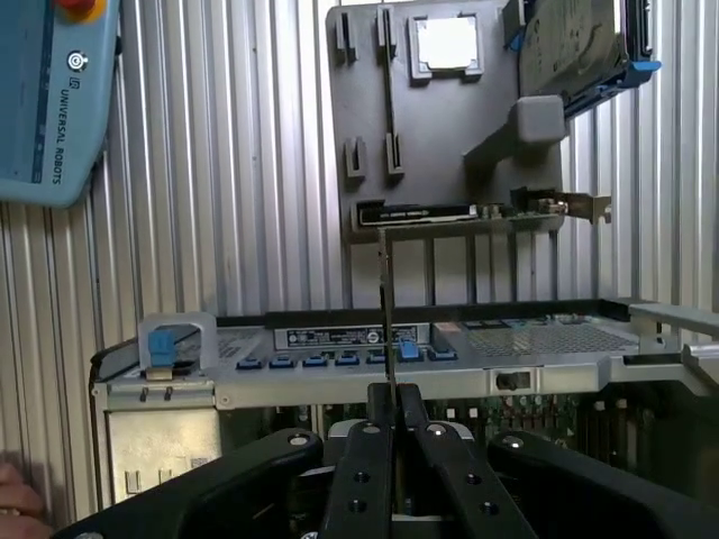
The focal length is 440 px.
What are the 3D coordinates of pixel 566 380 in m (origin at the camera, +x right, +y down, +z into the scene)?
(0.122, 0.062, 0.256)

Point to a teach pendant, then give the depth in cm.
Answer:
[52,102], 36.7 cm

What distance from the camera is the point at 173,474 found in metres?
0.26

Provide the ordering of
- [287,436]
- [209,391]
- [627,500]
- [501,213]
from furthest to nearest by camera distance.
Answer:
[501,213], [209,391], [287,436], [627,500]

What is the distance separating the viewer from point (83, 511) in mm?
428

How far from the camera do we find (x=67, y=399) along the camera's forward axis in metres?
0.42

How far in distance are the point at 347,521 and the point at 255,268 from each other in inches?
14.35

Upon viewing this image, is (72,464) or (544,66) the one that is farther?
(72,464)

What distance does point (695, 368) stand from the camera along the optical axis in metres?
0.27

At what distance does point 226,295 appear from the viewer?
421 mm

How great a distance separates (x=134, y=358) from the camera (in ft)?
0.95

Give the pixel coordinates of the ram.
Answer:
(385,304)

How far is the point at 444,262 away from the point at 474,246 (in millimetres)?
33

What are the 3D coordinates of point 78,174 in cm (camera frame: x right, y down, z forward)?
(-24.0, -8.6, 37.5)

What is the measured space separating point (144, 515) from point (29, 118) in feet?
1.37

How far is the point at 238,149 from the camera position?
1.356 ft

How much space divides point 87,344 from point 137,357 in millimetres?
172

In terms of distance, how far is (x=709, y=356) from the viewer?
10.32 inches

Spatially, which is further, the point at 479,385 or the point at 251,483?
the point at 479,385
